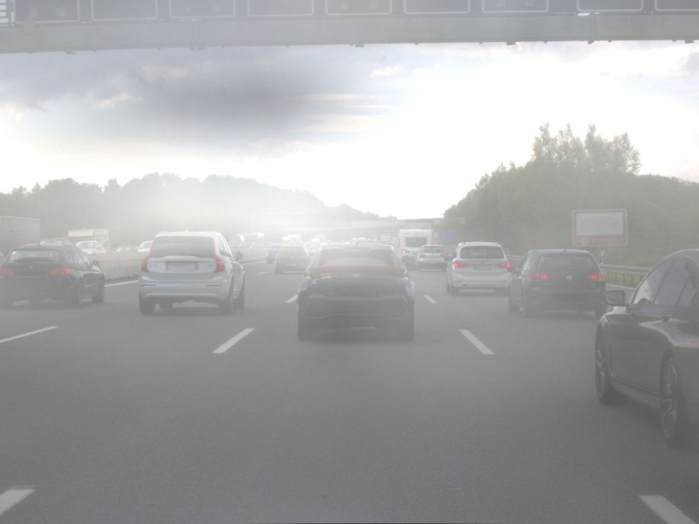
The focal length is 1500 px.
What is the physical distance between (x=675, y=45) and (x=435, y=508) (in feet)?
85.9

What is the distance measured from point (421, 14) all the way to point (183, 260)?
27.0 feet

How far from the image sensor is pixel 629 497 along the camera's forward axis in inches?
369

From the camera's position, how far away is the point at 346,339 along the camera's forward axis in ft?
70.7

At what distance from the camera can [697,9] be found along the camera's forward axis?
33.3 metres

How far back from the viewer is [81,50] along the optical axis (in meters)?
33.5

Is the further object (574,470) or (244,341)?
(244,341)

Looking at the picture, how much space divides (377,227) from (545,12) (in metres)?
13.4

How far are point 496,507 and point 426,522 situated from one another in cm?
65

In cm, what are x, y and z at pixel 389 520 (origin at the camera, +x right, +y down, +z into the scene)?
(23, 144, 839)

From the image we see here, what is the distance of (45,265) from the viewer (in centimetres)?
3212

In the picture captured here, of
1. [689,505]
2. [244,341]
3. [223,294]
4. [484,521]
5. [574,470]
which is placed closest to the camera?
[484,521]

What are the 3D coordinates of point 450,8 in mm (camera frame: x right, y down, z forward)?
(2250, -5617, 33417)

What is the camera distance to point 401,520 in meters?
8.40

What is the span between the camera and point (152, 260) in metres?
29.6

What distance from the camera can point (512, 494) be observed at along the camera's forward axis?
31.0 ft

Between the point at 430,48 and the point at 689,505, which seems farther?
the point at 430,48

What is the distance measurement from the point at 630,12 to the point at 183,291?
11910mm

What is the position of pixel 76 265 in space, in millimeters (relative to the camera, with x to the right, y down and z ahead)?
(-5845, 82, 32100)

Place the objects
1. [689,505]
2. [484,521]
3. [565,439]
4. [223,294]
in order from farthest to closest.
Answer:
[223,294], [565,439], [689,505], [484,521]

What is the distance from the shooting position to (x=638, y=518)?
863 centimetres

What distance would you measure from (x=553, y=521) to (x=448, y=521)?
1.98 feet

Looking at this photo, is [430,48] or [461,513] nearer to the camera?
[461,513]
